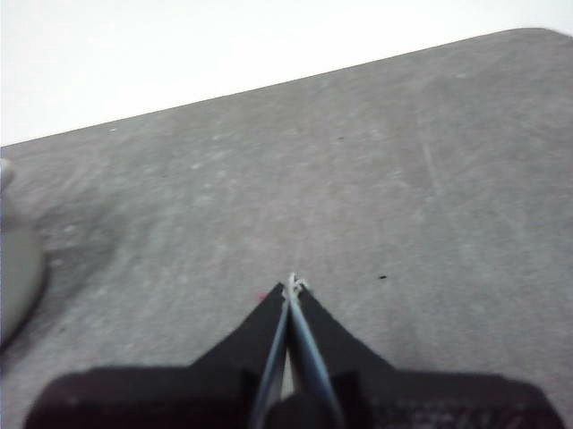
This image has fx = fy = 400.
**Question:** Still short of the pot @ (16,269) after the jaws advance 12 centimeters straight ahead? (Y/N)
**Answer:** Y

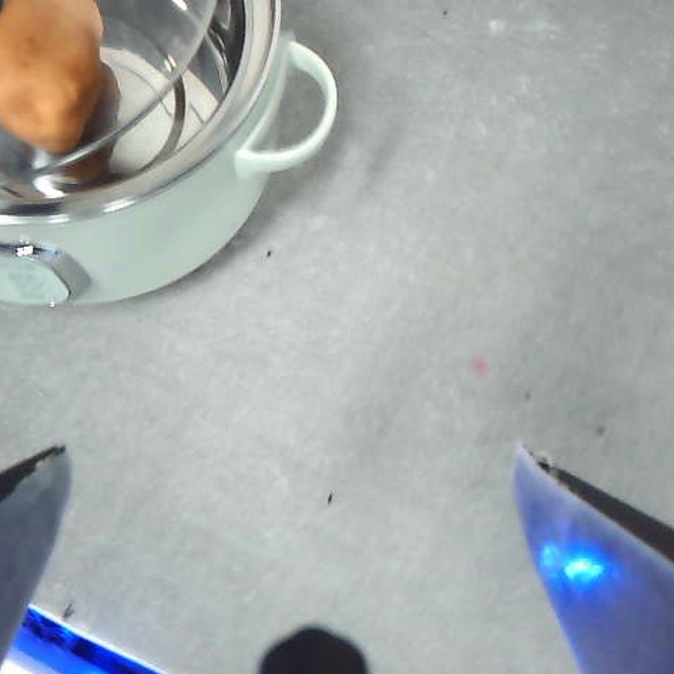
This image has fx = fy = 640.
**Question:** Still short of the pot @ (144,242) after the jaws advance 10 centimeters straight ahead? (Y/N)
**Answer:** Y

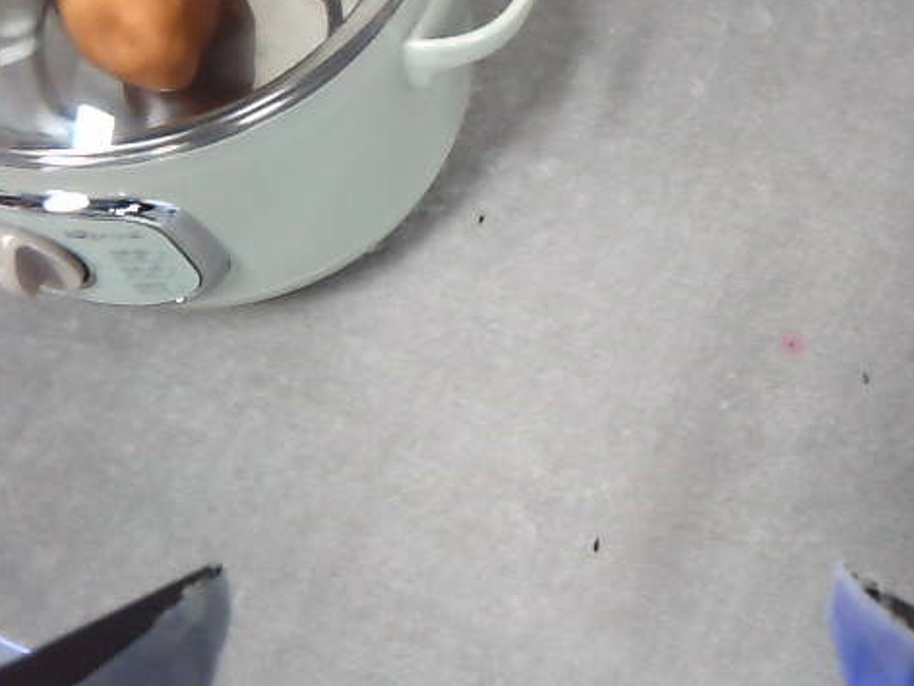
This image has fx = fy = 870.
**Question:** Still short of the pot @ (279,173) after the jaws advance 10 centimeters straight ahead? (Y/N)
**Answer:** Y

